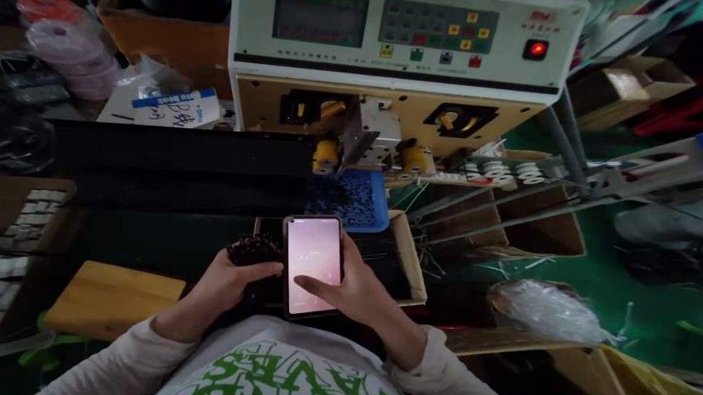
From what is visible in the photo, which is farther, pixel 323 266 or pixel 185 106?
pixel 185 106

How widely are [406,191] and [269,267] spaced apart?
43.74 inches

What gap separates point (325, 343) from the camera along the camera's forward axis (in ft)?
0.868

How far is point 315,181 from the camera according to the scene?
22.62 inches

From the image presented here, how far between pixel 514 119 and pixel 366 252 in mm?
518

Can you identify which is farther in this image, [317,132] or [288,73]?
[317,132]

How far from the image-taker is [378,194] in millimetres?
592

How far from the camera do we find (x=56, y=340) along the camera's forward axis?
60.4cm

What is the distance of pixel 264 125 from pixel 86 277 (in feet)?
2.715

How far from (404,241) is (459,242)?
2.233 feet

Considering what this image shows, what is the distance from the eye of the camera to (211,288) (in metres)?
0.230

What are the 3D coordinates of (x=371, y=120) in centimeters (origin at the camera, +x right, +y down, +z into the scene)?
(2.2, -12.7, 33.6)

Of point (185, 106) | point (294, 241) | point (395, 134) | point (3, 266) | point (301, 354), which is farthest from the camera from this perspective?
point (3, 266)

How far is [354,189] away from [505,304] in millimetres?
1131

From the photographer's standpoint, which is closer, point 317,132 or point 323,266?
point 323,266

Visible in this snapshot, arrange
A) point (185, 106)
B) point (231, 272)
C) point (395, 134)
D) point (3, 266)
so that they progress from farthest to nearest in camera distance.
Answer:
point (3, 266)
point (185, 106)
point (395, 134)
point (231, 272)

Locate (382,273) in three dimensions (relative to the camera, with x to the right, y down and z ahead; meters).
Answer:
(0.088, 0.296, 0.750)

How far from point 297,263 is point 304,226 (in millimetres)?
61

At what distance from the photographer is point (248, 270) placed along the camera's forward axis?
0.243 meters

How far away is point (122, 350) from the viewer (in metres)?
0.186

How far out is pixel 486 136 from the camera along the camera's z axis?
492 millimetres

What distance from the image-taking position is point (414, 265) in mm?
718

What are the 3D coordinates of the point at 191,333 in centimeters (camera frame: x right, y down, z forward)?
(-16.7, 19.2, 22.0)
